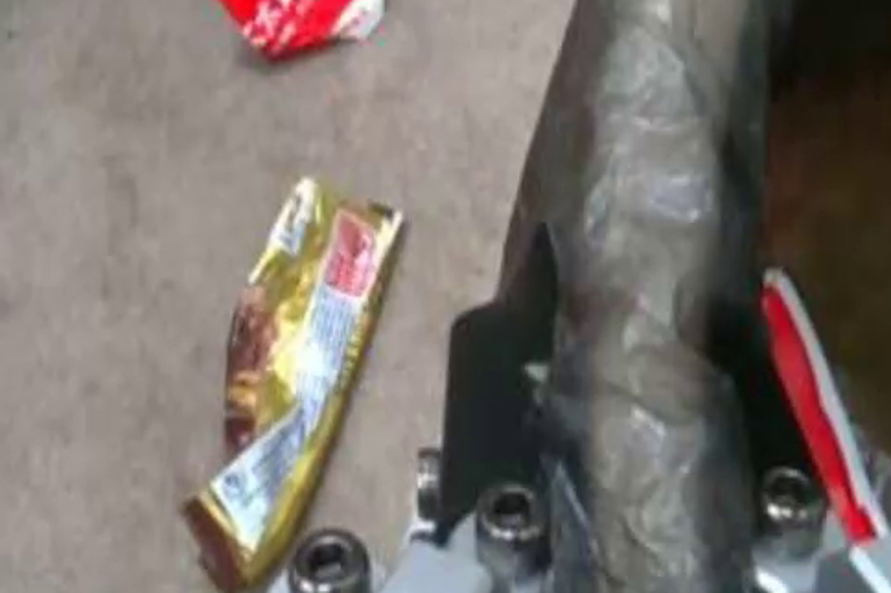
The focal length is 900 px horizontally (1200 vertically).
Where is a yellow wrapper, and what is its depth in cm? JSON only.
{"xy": [310, 302], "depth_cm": 49.6}
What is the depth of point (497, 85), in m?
0.601
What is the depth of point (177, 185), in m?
0.567
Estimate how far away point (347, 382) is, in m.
0.489
